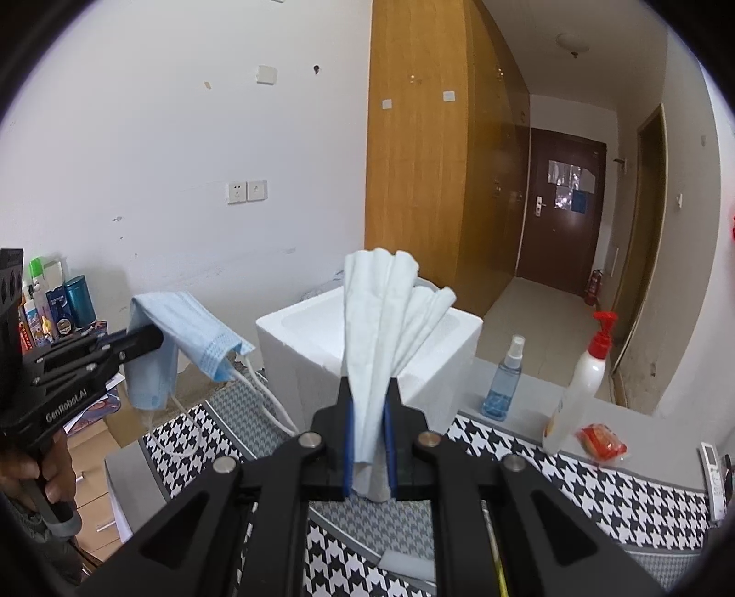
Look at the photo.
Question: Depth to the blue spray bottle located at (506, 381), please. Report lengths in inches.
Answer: 13.3in

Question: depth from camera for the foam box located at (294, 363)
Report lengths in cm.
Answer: 24.0cm

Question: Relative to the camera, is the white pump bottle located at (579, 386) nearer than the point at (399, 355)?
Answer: no

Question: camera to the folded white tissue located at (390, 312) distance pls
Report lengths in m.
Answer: 0.129m

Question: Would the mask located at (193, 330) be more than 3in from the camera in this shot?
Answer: yes

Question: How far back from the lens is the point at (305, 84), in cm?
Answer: 95.5cm

